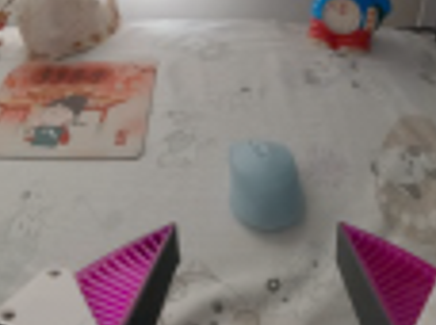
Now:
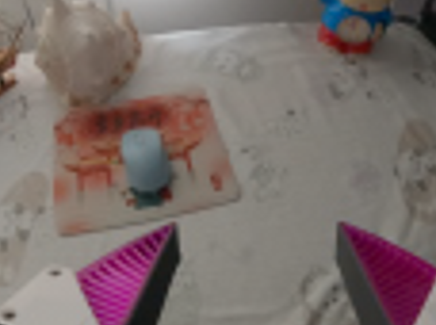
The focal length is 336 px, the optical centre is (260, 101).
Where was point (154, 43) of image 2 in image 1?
[133, 27]
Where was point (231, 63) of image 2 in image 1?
[198, 45]
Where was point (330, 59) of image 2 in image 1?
[315, 50]
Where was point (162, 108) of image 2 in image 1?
[107, 71]
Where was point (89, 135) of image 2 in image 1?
[30, 82]
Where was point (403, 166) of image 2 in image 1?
[386, 163]
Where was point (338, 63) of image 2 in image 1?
[323, 54]
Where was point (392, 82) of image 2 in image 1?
[390, 78]
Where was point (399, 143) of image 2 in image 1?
[386, 136]
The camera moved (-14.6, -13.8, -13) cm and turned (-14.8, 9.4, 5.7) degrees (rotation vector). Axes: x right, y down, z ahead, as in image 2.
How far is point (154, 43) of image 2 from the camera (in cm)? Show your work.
In image 1: (133, 27)
Lens distortion: too large to triangulate
Estimated depth ~ 61.6 cm
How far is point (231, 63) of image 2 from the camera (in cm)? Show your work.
In image 1: (198, 45)
Lens distortion: small
Corrected for the turn = (198, 45) rotated by (14.8, -9.4, -5.7) degrees = (120, -45)
Disparity in x = 120 - 231 = -111 px
Pixels from centre = 120 - 260 = -140 px
Depth = (focal length * move right - pixels from centre * move ahead) / disparity = (336 * (-14.6) - (-140) * (-13)) / (-111) = (-4905.6 - 1820) / (-111) = -6725.6 / (-111) = 60.6 cm
